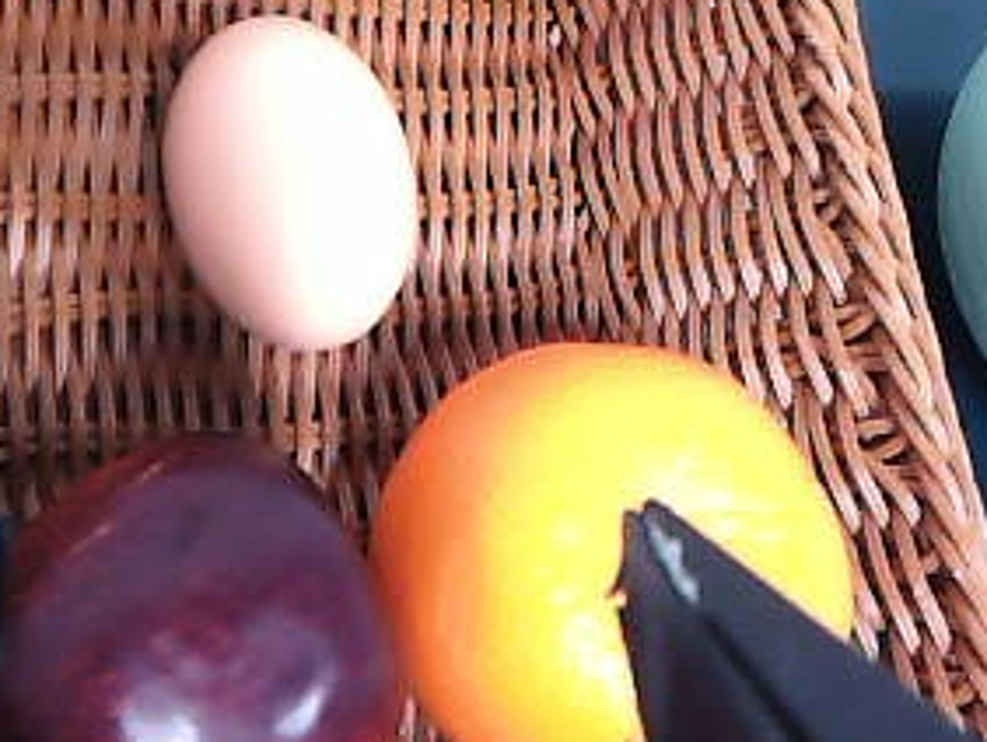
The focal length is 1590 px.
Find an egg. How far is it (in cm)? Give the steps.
Position in the image: (288, 166)
Edge pixels: (237, 27), (342, 342)
Apparent size = √((342 - 237)² + (342 - 27)²) = 332 px
Physical size ≈ 5.8 cm
Depth = focal length × physical size / apparent size = 1590 × 5.8 / 332 = 27.8 cm
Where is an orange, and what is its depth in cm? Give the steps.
Position in the image: (498, 540)
Edge pixels: (438, 727), (754, 400)
Apparent size = √((754 - 438)² + (727 - 400)²) = 455 px
Physical size ≈ 7.3 cm
Depth = focal length × physical size / apparent size = 1590 × 7.3 / 455 = 25.5 cm
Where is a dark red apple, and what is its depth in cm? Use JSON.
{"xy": [201, 680], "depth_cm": 21.2}
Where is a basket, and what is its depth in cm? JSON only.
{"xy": [645, 138], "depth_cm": 32.8}
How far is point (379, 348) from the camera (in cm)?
30.6
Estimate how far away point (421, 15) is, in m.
0.34
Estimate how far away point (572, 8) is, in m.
0.35
